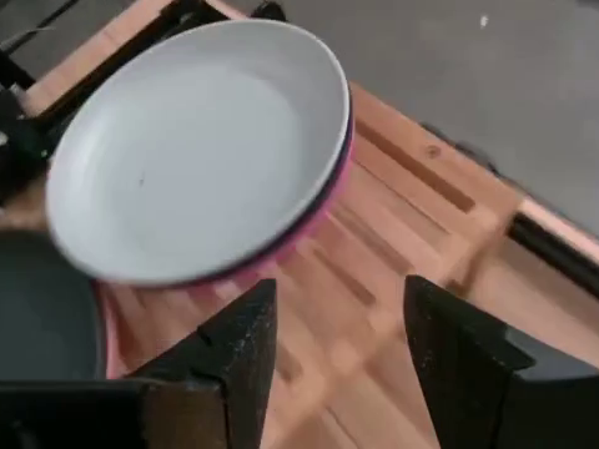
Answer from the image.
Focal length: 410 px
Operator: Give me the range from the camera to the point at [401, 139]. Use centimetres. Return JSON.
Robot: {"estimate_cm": 24.7}
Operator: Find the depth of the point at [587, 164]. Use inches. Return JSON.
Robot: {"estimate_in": 47.1}
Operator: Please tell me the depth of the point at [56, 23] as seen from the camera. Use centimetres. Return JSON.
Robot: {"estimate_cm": 231.6}
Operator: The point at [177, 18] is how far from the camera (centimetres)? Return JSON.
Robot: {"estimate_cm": 63.5}
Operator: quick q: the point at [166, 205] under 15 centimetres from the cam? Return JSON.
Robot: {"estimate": false}
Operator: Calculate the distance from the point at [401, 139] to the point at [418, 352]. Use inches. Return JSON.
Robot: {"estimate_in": 7.0}
